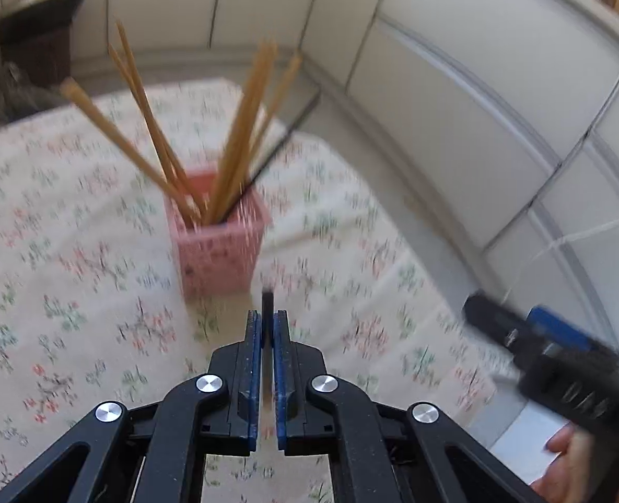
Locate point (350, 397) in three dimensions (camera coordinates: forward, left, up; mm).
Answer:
(79, -12, -38)

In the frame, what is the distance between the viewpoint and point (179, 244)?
215 mm

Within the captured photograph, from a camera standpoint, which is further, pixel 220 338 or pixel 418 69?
pixel 418 69

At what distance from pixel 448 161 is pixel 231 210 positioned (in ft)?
2.339

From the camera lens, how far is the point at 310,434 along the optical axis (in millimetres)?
70

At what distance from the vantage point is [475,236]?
76.8cm

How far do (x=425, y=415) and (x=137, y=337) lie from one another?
0.257 metres

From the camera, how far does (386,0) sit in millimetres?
757

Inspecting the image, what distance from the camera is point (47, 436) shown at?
166 millimetres

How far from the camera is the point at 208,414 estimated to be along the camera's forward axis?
2.86 inches

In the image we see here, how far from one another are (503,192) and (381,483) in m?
0.784

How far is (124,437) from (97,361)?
0.221 m

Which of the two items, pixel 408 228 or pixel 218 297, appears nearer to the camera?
pixel 218 297

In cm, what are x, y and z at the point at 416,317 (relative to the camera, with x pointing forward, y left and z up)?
(35.7, -12.6, -7.6)

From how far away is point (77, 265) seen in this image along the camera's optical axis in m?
0.263

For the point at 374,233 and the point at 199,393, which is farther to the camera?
the point at 374,233

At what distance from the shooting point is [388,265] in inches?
15.28

